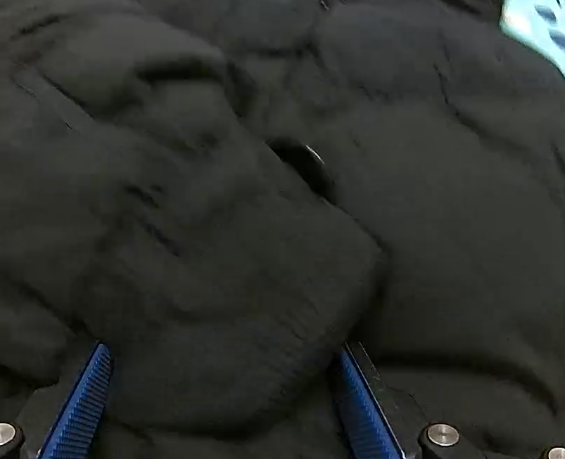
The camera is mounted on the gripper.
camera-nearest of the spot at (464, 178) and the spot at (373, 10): spot at (464, 178)
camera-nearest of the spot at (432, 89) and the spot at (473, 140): spot at (473, 140)
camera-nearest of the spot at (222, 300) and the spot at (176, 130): spot at (222, 300)
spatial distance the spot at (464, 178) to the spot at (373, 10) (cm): 21
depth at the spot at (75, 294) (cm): 11
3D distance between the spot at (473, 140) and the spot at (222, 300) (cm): 9
